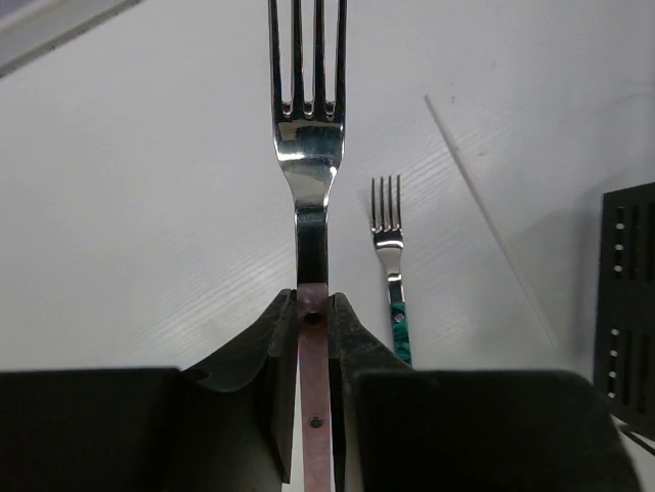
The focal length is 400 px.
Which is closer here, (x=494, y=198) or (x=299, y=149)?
(x=299, y=149)

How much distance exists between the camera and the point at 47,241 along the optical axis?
1.021 ft

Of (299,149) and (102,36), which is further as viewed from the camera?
(102,36)

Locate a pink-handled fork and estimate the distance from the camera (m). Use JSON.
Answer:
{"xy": [309, 185], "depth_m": 0.131}

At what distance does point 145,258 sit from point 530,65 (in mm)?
346

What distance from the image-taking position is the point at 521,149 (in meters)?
0.324

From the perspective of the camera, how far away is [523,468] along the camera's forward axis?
2.9 cm

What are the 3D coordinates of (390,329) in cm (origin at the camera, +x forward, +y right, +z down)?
(32.2, 4.8, 6.2)

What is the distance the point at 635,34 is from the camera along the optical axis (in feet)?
1.065

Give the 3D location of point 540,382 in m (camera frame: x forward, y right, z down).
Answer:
(0.033, 0.018, 0.011)

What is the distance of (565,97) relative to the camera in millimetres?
324

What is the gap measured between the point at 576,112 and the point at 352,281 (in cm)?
23.0

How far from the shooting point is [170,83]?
12.30 inches

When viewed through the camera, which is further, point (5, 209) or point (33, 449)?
point (5, 209)

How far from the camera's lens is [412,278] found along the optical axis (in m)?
0.322

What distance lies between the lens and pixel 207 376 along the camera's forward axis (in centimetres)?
7.0

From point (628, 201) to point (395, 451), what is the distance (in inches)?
11.91

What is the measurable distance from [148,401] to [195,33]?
346 millimetres
